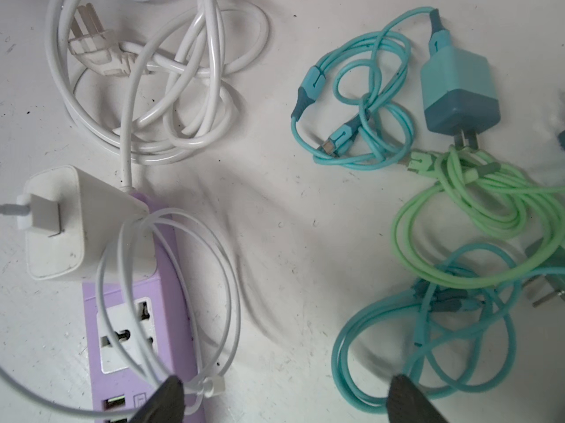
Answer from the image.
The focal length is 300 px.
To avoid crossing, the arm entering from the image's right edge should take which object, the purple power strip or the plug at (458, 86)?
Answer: the plug
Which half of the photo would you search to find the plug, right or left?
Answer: right
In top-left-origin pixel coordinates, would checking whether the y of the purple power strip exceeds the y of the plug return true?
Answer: yes
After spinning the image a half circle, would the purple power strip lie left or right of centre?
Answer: right
